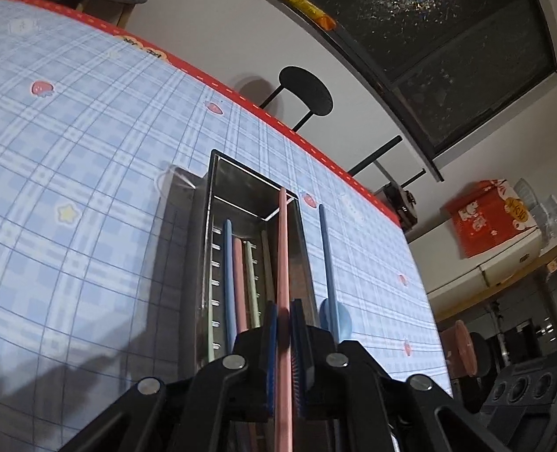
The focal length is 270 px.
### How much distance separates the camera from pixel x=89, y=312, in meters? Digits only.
0.118

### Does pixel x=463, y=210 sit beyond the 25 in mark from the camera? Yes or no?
yes

